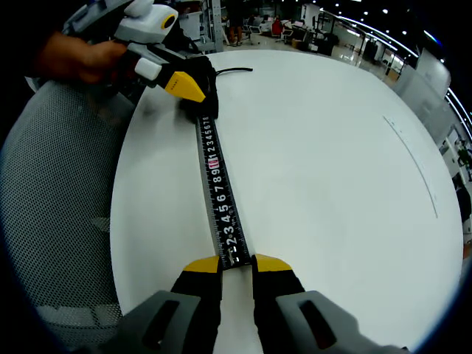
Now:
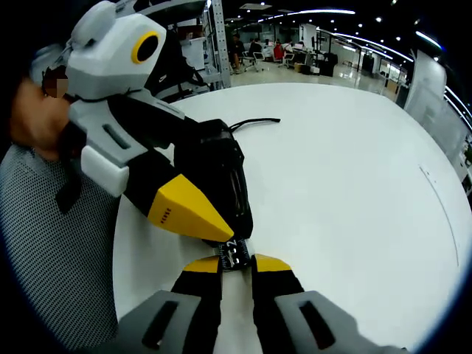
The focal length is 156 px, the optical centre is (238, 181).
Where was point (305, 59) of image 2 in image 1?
[304, 36]
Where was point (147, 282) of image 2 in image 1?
[146, 151]
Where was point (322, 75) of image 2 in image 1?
[320, 53]
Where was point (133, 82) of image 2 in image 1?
[159, 38]
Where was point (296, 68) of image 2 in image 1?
[294, 44]
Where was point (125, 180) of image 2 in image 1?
[159, 71]
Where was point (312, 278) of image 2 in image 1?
[258, 141]
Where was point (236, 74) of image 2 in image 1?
[232, 46]
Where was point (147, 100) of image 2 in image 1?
[163, 49]
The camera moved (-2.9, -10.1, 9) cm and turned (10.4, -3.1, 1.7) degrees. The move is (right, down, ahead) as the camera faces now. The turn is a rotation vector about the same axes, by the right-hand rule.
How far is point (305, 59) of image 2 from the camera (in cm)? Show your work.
Same point in image 1: (304, 36)
Lens distortion: too large to triangulate
Depth ≈ 318.9 cm
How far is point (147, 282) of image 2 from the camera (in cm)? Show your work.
Same point in image 1: (146, 151)
Lens distortion: too large to triangulate
Depth ≈ 10.9 cm
